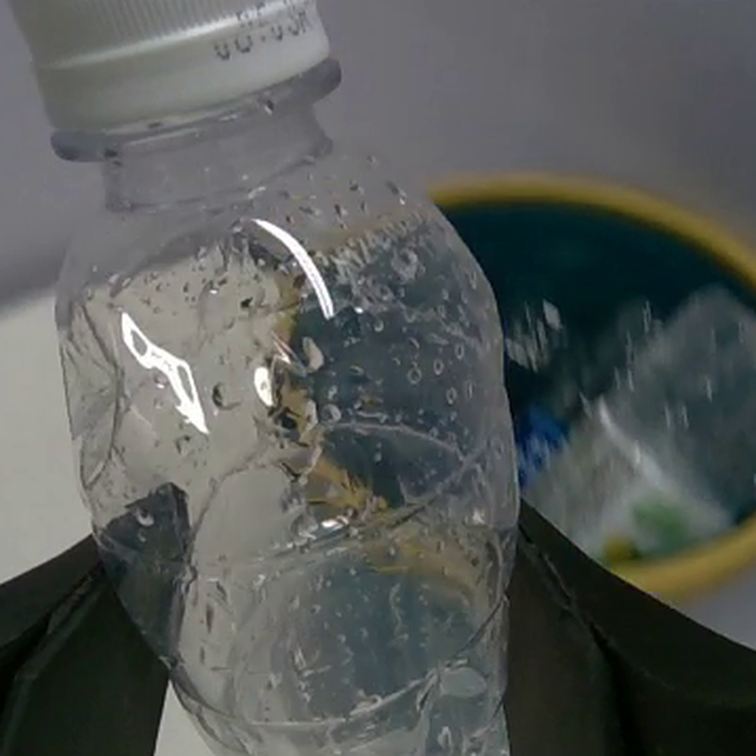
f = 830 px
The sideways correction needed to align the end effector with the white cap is 17 mm left.
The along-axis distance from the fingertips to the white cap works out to 6 mm.
